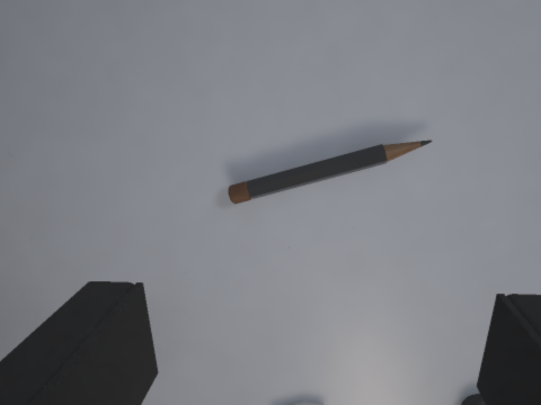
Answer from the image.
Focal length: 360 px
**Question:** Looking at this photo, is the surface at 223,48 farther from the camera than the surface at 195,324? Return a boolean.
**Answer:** False

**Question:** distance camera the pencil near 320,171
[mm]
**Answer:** 163

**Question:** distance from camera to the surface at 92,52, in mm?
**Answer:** 165

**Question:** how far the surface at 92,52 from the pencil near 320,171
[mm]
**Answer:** 113

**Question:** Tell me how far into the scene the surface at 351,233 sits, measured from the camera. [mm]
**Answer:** 182

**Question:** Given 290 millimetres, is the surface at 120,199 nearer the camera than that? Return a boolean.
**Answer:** True

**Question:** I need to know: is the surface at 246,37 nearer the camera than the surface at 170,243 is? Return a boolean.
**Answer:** True

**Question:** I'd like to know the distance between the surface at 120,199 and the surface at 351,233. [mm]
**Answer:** 118

